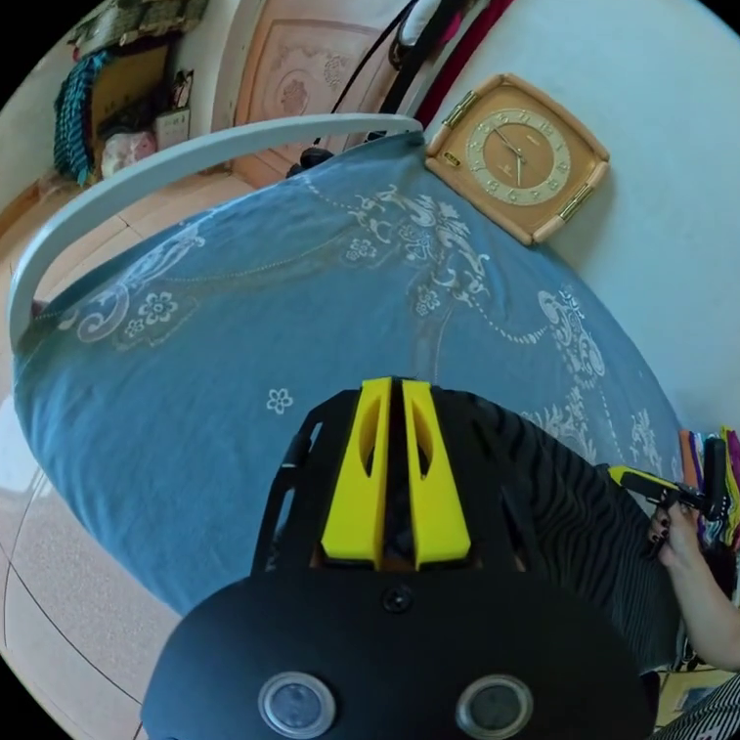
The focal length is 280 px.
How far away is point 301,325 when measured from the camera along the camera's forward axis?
310 millimetres

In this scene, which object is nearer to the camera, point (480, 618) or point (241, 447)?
point (480, 618)

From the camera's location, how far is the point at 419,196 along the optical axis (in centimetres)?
55.7

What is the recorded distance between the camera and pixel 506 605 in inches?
1.52

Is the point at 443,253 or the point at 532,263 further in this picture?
the point at 532,263

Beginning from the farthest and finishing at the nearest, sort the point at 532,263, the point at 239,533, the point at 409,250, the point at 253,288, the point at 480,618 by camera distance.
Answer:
the point at 532,263 > the point at 409,250 > the point at 253,288 > the point at 239,533 > the point at 480,618

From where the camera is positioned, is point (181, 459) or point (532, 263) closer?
point (181, 459)

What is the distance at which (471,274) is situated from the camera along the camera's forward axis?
0.49 m

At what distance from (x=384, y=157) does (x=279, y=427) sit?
2.246ft

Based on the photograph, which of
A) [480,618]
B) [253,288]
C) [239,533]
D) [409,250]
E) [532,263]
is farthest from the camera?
[532,263]

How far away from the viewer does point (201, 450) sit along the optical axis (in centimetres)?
21.5

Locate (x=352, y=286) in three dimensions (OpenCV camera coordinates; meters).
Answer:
(-0.025, -0.111, 0.363)

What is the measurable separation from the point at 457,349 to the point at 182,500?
0.38m

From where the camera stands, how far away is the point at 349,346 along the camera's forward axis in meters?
0.32

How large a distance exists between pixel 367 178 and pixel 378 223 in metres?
0.16

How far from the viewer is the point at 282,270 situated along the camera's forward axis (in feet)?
1.10

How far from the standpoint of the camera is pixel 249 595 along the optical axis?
0.04 metres

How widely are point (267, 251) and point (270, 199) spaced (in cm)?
12.8

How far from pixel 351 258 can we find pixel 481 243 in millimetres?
352

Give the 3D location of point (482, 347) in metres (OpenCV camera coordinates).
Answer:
(0.175, -0.037, 0.408)

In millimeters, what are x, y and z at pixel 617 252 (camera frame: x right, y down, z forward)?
(801, -413, 632)

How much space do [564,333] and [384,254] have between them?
1.500ft

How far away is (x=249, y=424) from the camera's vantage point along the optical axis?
0.792ft
